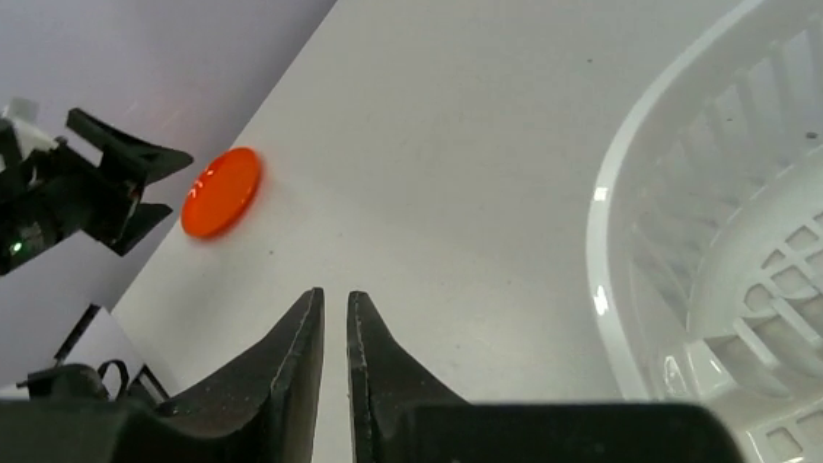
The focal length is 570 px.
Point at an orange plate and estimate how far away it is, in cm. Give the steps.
Pixel: (222, 194)
Edges: (189, 234), (254, 153)
Span in the image = √((254 − 189)² + (234 − 153)²) = 104 px
Real span ≈ 14.7 cm
Depth = focal length × real span ÷ span in the image = 570 × 14.7 ÷ 104 = 80.6 cm
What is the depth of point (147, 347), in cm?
75.7
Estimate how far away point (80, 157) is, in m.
0.522
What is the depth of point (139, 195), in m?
0.537
